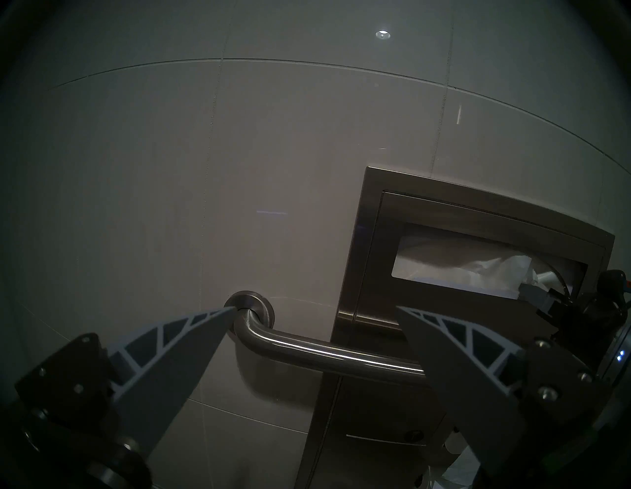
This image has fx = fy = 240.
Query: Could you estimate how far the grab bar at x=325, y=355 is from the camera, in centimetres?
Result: approximately 29.6 cm
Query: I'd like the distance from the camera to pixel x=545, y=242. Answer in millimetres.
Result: approximately 283 mm
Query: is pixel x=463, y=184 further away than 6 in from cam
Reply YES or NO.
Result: YES
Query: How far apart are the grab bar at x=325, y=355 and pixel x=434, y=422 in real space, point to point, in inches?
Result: approximately 10.6 in
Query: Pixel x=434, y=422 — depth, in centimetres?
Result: approximately 36.8 cm
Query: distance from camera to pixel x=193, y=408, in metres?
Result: approximately 0.441 m
